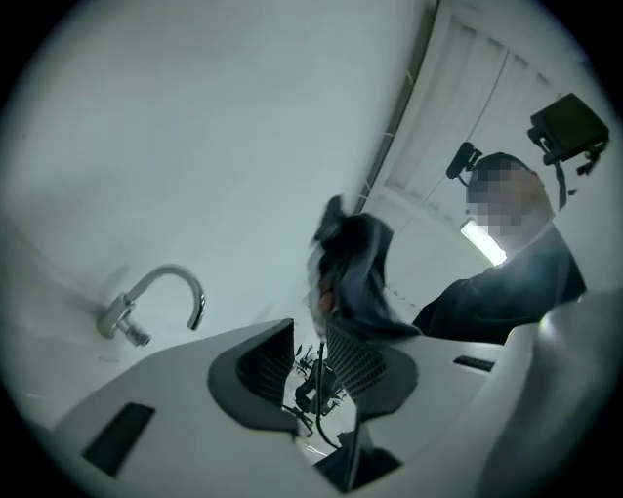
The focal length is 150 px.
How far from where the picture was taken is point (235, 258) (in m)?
0.52

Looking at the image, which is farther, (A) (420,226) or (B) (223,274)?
(A) (420,226)

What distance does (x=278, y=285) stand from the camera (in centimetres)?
110.6

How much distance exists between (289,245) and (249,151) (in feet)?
1.98

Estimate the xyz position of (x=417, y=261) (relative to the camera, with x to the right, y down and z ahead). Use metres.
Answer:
(1.541, 0.183, 1.869)

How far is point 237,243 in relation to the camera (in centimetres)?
49.4

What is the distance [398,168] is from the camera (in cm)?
145.6

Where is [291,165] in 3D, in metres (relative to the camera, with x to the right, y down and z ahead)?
(-0.075, -0.311, 0.500)

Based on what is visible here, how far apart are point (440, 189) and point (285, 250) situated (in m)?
1.85

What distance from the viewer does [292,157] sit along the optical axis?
1.568 ft

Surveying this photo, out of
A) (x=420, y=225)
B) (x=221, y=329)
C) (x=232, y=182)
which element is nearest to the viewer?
(x=232, y=182)

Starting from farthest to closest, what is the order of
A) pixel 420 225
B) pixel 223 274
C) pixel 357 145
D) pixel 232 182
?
pixel 420 225, pixel 357 145, pixel 223 274, pixel 232 182

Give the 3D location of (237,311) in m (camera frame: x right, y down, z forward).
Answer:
(-0.421, 0.361, 0.756)

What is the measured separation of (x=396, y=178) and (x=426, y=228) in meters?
0.73

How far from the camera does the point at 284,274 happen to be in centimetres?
108.9

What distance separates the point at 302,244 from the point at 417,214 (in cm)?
146.6

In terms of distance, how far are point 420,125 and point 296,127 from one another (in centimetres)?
155.8

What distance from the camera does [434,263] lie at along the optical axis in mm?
1717

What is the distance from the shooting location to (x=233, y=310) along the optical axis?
0.71 m

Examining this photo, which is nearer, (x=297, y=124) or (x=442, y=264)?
(x=297, y=124)

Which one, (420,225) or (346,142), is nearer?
(346,142)

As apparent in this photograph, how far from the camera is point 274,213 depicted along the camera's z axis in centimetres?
58.7

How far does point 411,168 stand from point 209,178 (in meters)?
1.93
